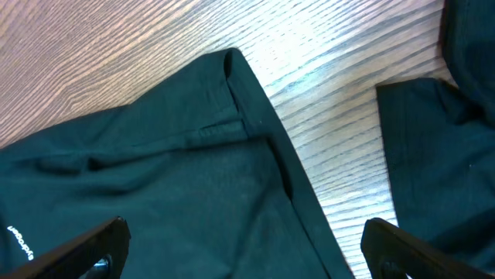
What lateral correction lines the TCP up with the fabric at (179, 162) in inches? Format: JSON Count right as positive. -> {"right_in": -2.7}
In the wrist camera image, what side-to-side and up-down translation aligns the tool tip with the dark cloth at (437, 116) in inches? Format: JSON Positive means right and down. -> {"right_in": 5.7, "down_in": -0.3}
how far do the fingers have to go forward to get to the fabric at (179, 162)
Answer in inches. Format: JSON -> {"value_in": 6.1}
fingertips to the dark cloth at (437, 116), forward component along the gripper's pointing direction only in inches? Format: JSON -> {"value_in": 4.2}
